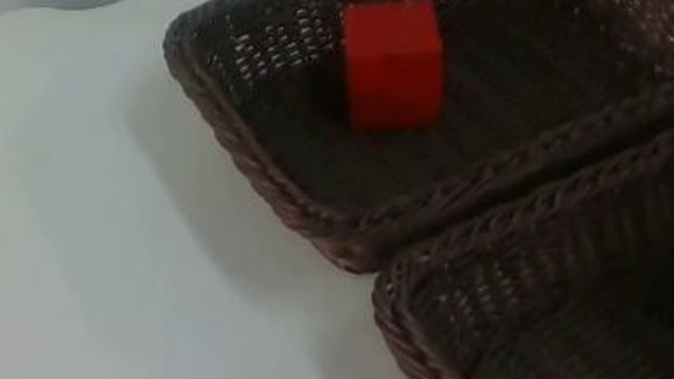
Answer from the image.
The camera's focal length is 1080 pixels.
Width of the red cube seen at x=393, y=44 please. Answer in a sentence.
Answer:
From the image, the width of the red cube seen at x=393, y=44 is estimated at 4.9 centimetres.
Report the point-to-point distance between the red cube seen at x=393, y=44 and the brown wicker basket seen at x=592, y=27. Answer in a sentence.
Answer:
Going straight from the red cube seen at x=393, y=44 to the brown wicker basket seen at x=592, y=27 covers 15.2 centimetres.
